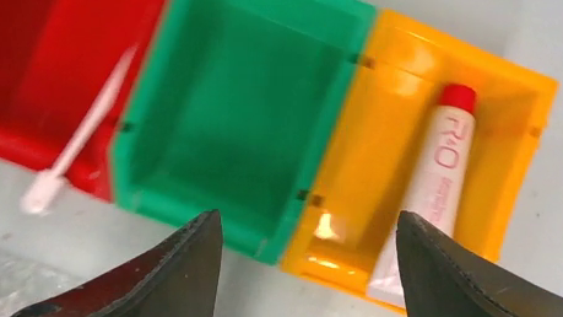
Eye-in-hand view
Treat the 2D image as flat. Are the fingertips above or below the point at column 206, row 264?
above
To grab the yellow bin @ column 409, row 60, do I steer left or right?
right
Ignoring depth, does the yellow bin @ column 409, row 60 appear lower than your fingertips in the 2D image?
no
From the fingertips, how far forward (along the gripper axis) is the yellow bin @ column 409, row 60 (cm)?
18.3
